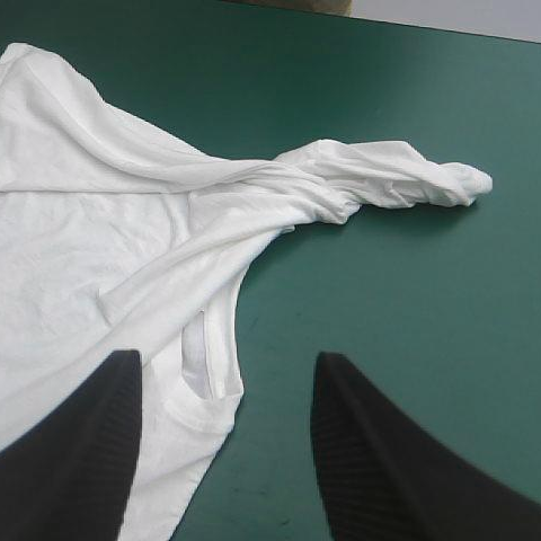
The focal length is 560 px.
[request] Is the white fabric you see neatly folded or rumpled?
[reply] Rumpled and partly twisted
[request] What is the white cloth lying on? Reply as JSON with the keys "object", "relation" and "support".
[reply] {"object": "white cloth", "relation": "on", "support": "dark green surface"}
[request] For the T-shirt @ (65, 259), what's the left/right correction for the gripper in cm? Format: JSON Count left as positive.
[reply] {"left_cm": 14.2}
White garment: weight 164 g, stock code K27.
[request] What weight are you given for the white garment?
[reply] 164 g
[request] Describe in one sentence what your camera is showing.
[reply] A rumpled white garment lies on a dark green surface, with two black gripper fingers reaching in from the bottom of the view.
